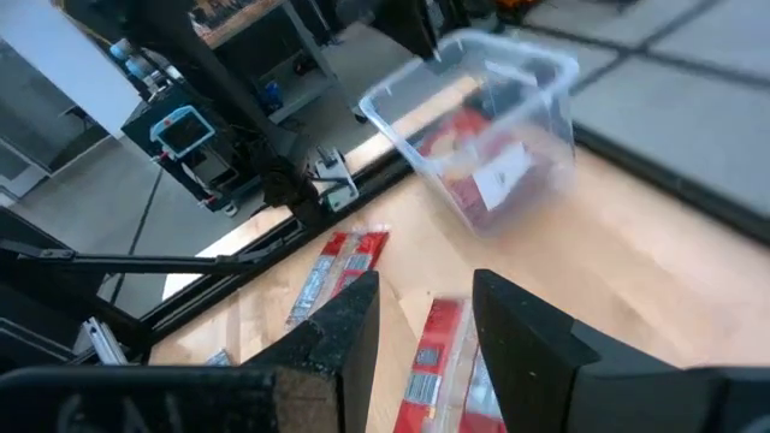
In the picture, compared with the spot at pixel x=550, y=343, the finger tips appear higher.
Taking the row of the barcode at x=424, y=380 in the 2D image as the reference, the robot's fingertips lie above it.
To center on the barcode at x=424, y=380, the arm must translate right.
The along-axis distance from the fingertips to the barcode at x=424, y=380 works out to 0.200 m.
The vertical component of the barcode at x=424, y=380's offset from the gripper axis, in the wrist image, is 0.221 m down.
